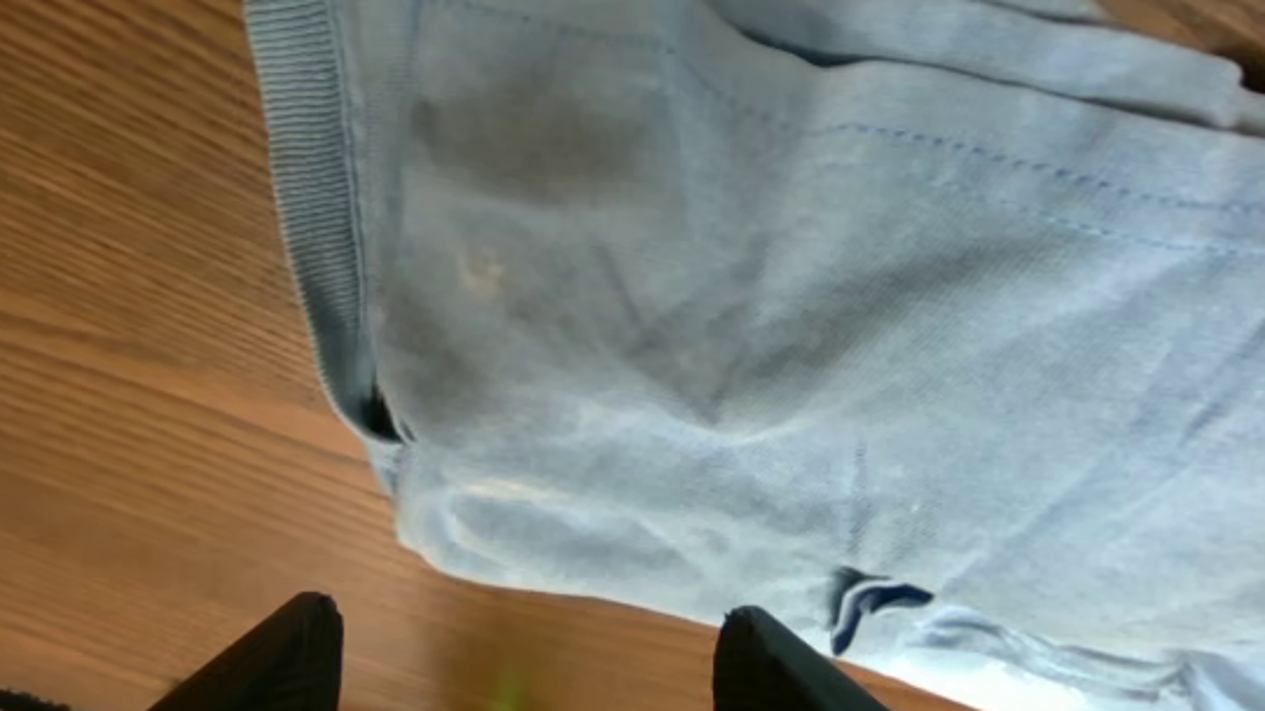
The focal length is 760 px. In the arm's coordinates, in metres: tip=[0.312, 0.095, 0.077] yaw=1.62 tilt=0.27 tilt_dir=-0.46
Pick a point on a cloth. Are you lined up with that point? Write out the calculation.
Cloth: at (782, 230)
Going straight down, the gripper lands at: (582, 281)
Error right in the image ≈ 0.038 m
Error up in the image ≈ 0.014 m
Image right, in the arm's axes = (cos(yaw), sin(yaw)) = (cos(1.62), sin(1.62)) = (-0.049, 0.999)
Image up, in the arm's axes = (-sin(yaw), cos(yaw)) = (-0.999, -0.049)
Move = error right · image right + error up · image up = 0.038 · (-0.049, 0.999) + 0.014 · (-0.999, -0.049) = (-0.016, 0.037) m
New position = tip + move = (0.312, 0.095) + (-0.016, 0.037) = (0.296, 0.132) m
Distance to move = √((-0.016)² + 0.037²) = 0.040 m
Lined up (within 0.02 m)? 0.040 ≥ 0.02, so no
